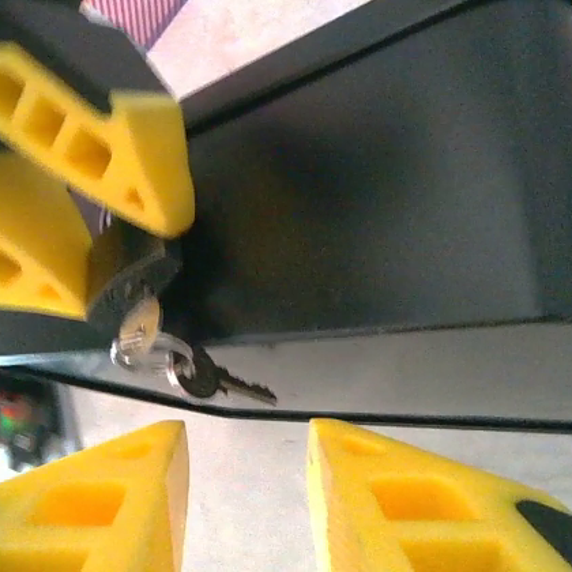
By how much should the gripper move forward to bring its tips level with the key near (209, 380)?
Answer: approximately 0.041 m
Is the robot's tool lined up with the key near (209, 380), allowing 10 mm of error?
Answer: no
